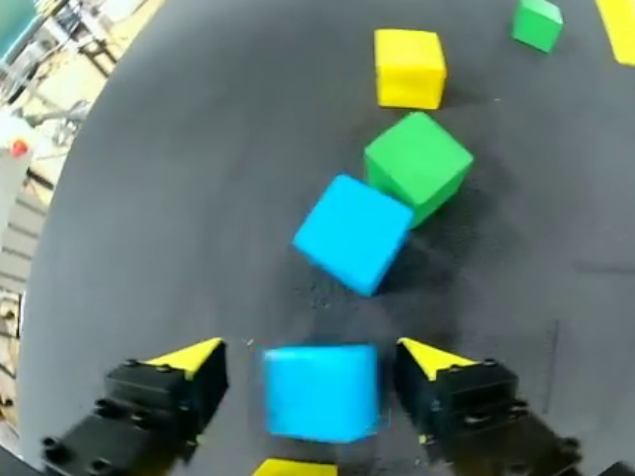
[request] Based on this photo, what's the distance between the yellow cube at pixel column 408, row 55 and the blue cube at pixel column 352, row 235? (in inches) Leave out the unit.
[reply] 3.5
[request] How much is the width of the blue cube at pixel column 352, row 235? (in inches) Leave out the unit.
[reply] 1.2
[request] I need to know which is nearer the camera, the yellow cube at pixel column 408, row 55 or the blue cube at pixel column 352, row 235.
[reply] blue cube
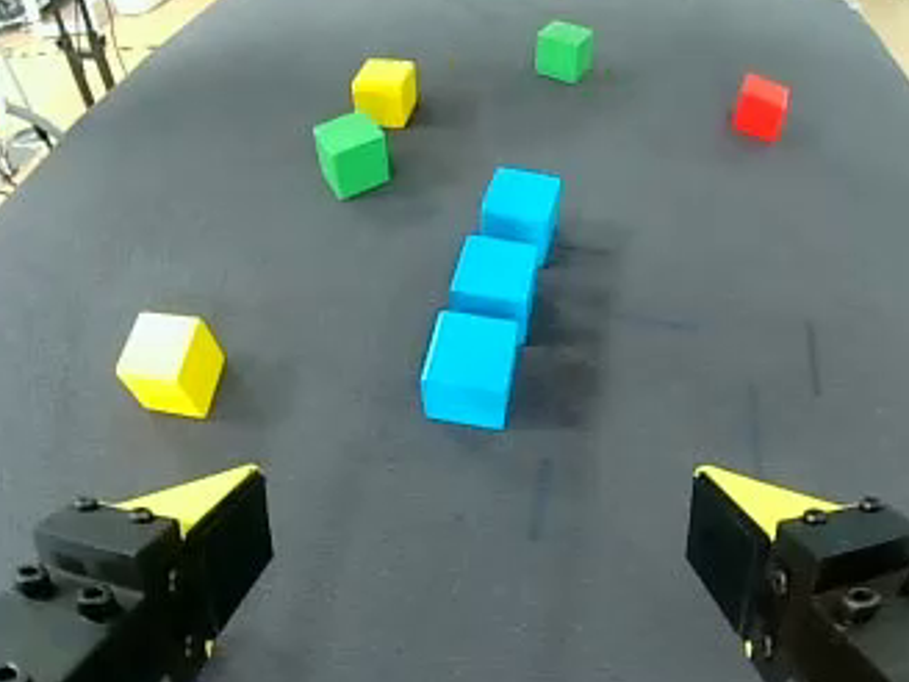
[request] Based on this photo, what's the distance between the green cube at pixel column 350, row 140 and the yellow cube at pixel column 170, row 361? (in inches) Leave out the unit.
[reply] 5.6
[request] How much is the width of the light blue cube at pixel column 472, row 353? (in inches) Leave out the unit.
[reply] 1.2
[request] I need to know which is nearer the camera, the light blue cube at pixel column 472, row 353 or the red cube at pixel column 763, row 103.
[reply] light blue cube
